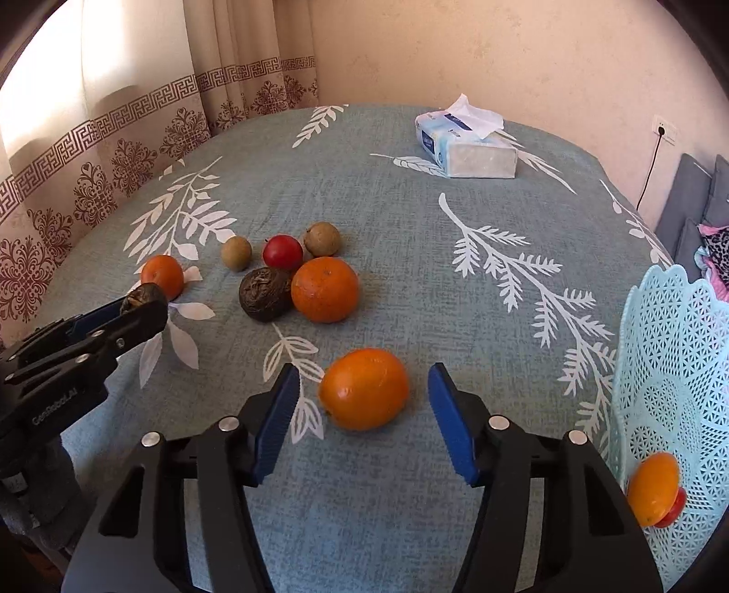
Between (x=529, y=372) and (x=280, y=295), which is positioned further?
(x=280, y=295)

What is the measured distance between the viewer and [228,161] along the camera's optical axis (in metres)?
0.37

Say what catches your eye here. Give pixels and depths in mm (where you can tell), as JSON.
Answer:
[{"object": "tissue pack", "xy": [466, 145], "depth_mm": 246}, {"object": "orange", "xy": [362, 394], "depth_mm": 112}, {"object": "pale blue lattice basket", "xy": [673, 388]}]

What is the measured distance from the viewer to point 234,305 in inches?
7.21

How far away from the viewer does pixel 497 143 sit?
0.24 meters

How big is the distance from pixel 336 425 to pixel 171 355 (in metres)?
0.12

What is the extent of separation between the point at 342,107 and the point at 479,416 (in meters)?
0.53

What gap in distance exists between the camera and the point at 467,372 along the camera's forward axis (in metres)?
0.14

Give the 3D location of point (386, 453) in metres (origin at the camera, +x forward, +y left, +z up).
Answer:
(0.118, -0.012, -0.073)

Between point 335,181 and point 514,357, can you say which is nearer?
point 514,357

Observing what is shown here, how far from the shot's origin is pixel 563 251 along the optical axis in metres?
0.20

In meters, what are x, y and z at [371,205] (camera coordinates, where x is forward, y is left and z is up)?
(0.248, -0.009, 0.085)

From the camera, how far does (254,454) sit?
65 millimetres

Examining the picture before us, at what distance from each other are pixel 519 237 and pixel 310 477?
0.763 ft

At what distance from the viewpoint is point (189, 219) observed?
0.27 meters

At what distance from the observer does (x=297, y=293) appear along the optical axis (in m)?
0.16

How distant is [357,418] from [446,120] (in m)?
0.34

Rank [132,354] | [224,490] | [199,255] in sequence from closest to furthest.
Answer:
[224,490]
[132,354]
[199,255]
